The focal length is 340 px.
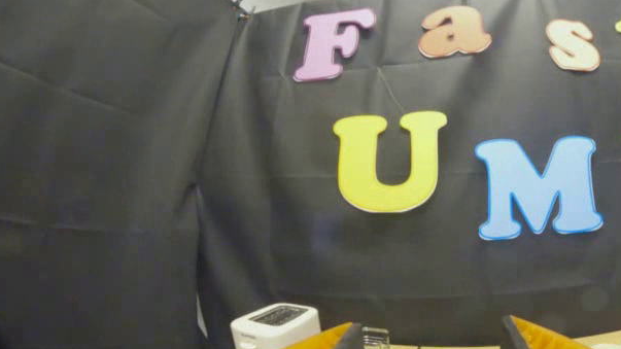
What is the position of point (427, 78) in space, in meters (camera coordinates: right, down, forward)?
(0.371, -0.362, 0.989)

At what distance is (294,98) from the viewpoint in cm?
118.7

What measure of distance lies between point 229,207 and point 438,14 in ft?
3.608

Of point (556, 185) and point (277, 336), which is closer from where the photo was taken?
point (277, 336)

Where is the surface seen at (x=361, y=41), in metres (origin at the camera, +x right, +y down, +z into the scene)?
(0.164, -0.569, 1.150)

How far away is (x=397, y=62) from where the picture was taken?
1.056 m

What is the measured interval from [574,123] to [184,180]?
132.1 centimetres

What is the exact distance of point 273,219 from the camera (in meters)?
1.104

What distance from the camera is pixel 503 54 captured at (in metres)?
0.889

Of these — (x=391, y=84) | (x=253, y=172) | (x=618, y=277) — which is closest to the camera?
(x=618, y=277)

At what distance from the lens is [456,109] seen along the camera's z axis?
3.025 feet

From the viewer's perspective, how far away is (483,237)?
0.818 meters

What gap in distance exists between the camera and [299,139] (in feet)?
3.705

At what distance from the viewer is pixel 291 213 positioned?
107.9 centimetres

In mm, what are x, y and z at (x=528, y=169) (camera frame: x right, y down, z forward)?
(618, -13, 791)

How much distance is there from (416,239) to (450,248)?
4.10 inches

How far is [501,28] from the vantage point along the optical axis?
0.912m

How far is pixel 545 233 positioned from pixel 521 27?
0.826 meters

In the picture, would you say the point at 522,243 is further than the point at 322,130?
No

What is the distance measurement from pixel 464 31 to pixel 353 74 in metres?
0.441

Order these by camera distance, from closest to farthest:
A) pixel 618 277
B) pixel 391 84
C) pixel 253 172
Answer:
pixel 618 277
pixel 391 84
pixel 253 172

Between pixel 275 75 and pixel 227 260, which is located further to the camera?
pixel 275 75

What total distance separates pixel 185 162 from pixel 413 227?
2.711 ft
